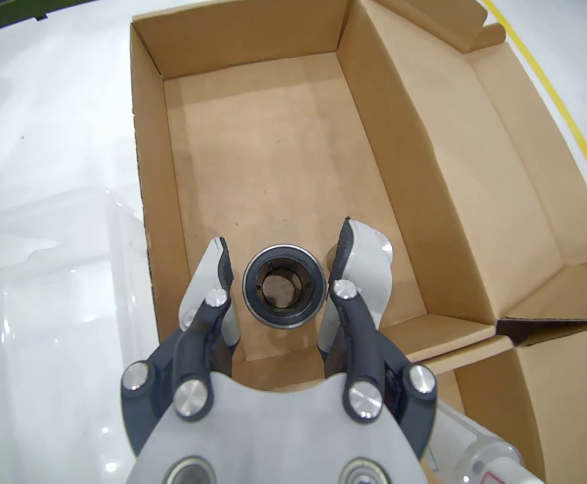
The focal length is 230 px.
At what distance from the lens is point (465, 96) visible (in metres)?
0.238

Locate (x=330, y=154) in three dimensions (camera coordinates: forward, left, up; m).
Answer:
(0.239, -0.037, 0.090)

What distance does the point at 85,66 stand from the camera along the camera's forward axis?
0.826 feet

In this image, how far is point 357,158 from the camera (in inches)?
9.47

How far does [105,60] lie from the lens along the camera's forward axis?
255 mm

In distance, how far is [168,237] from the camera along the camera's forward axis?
176 millimetres

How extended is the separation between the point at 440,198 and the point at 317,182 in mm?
109

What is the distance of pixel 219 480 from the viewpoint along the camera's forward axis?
44 mm

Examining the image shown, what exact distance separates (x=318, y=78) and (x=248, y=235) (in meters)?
0.198

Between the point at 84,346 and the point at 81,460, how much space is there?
9.7 centimetres

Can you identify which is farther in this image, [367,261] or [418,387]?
[367,261]

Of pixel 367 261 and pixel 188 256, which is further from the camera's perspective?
pixel 188 256

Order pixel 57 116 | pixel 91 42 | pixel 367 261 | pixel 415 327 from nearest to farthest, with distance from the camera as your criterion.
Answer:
pixel 367 261 < pixel 415 327 < pixel 57 116 < pixel 91 42

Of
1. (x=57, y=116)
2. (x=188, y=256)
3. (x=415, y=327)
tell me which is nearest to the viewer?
(x=415, y=327)

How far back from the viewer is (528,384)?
0.142 metres

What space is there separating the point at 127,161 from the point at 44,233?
106 millimetres

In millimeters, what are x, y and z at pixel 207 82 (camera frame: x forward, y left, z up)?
(249, 97, 179)

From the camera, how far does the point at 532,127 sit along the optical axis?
272 mm

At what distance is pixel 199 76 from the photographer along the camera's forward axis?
25.0 cm

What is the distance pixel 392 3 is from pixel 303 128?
0.158 metres

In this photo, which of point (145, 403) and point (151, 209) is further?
point (151, 209)

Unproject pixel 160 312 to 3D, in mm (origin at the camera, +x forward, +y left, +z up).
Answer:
(139, 82, -43)

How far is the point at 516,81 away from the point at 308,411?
0.450 metres
